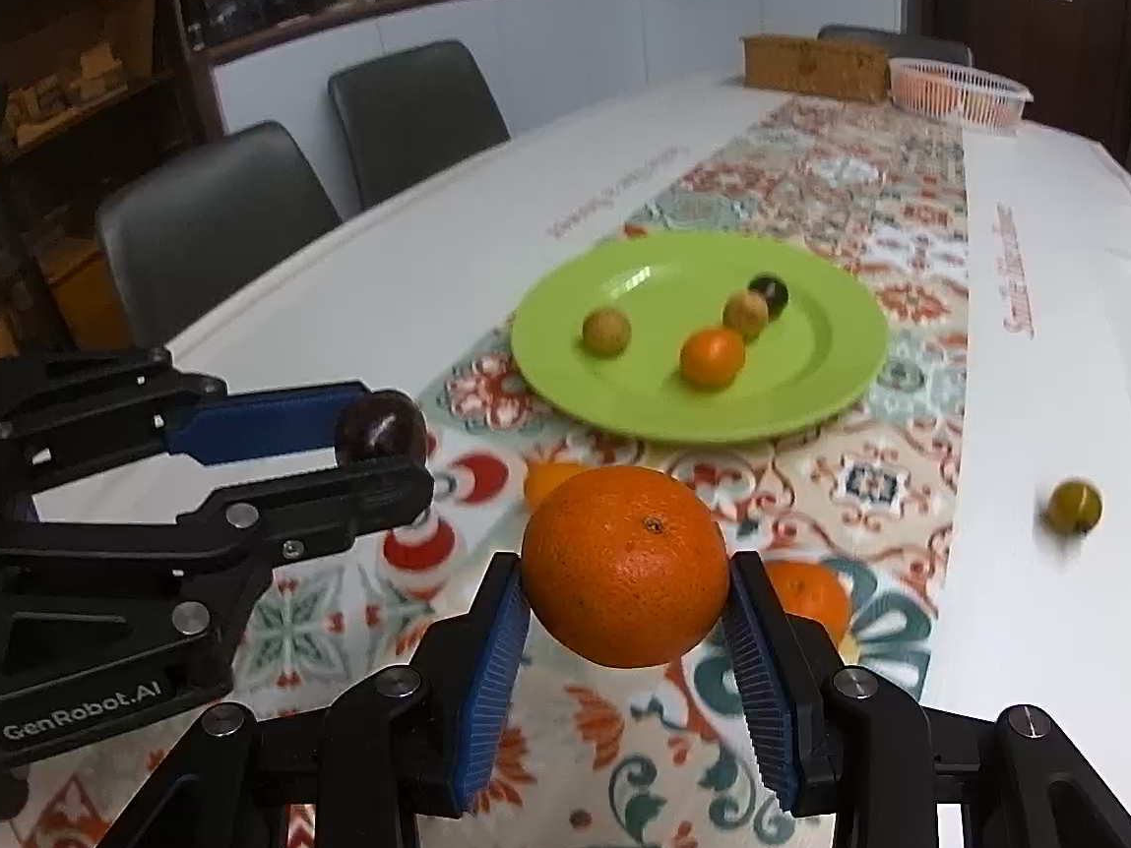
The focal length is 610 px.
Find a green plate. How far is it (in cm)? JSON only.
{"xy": [842, 357], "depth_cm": 31.4}
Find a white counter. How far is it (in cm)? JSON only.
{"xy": [519, 32], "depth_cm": 132.9}
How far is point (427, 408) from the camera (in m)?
0.330
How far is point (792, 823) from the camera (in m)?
0.154
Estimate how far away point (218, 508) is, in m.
0.096
